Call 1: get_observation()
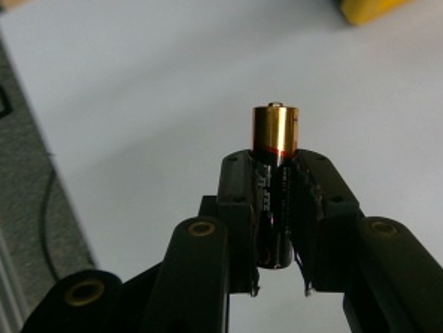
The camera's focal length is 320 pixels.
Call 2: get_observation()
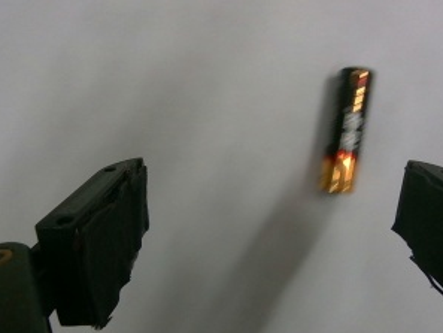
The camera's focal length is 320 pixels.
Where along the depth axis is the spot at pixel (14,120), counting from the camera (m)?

Roughly 0.140 metres.

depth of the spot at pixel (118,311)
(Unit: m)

Roughly 0.140 metres.

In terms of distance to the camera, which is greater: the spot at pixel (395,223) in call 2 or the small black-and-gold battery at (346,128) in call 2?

The small black-and-gold battery at (346,128) in call 2.

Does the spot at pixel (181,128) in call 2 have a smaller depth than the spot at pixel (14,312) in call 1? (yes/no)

Yes.

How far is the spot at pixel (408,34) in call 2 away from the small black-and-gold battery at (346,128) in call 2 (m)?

Roughly 0.050 metres.

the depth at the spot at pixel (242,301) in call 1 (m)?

Roughly 0.232 metres.

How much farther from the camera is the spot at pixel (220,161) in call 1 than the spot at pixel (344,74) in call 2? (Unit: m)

0.115 metres.

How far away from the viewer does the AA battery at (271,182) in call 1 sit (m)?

Roughly 0.092 metres.

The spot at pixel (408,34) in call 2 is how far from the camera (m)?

Roughly 0.132 metres.

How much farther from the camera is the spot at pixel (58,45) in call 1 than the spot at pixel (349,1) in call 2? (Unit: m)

0.135 metres.

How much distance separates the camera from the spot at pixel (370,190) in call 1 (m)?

Roughly 0.225 metres.

